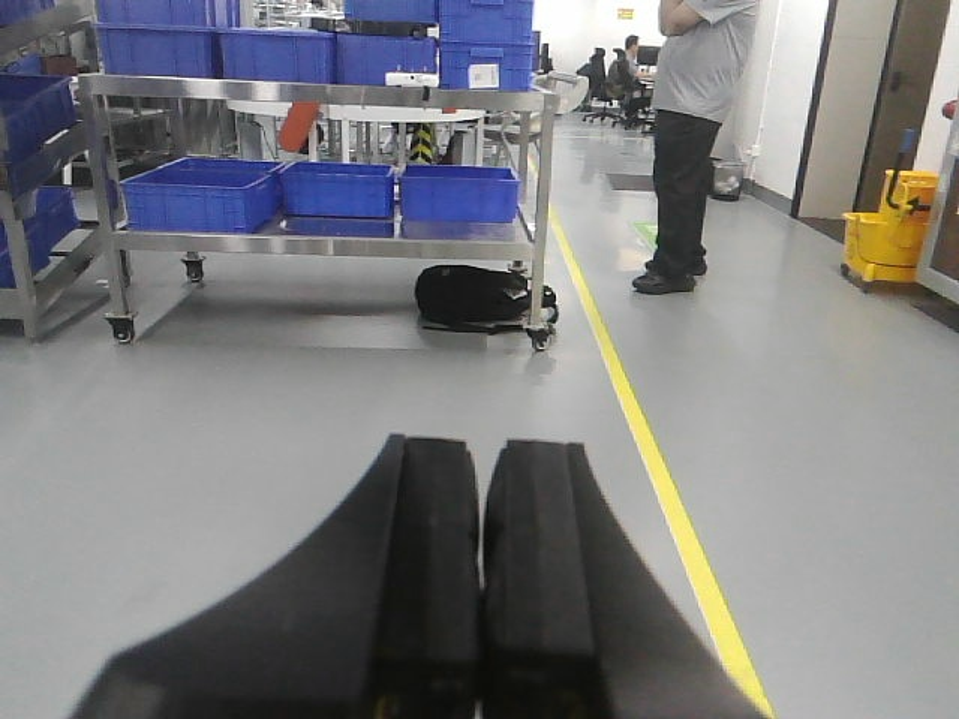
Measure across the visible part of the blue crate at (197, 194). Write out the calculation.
Physical size ≈ 52.4 cm
Edges: (125, 194), (280, 194)
Size in pixels = 280 − 125 = 155 px
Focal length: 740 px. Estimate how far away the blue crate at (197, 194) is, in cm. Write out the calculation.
Depth = focal length × physical size / size in pixels = 740 × 52.4 / 155 = 250.2 cm
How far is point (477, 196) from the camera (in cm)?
271.4
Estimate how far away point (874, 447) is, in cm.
202.6
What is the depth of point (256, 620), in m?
0.07
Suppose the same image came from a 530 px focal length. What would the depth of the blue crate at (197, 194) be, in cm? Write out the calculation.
Depth = focal length × physical size / size in pixels = 530 × 52.4 / 155 = 179.2 cm
